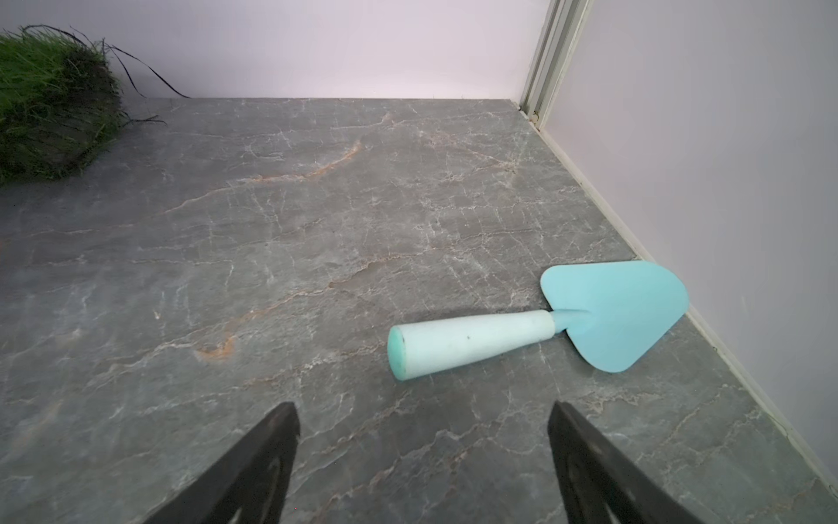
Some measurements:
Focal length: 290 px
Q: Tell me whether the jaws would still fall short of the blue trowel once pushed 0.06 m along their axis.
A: yep
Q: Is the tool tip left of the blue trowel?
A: yep
